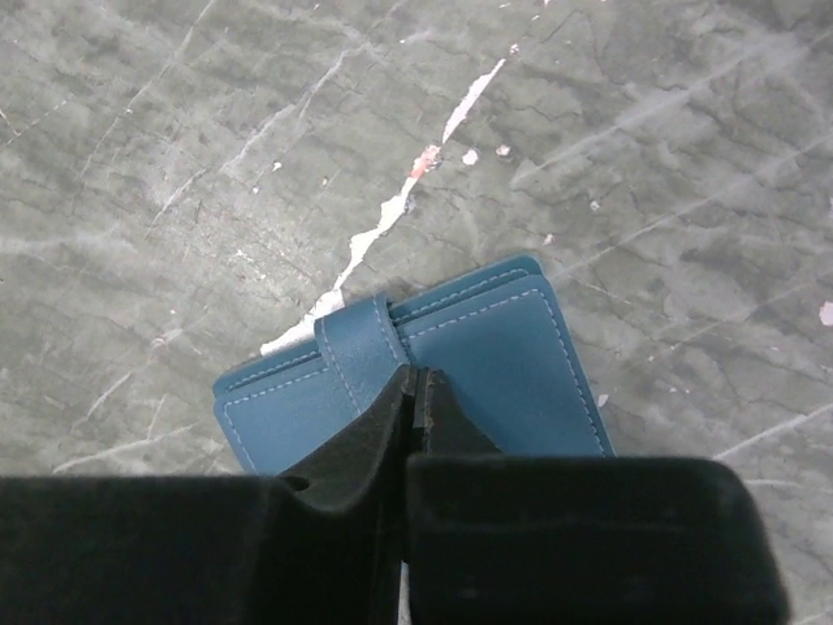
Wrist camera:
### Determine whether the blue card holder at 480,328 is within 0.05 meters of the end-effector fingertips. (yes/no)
Yes.

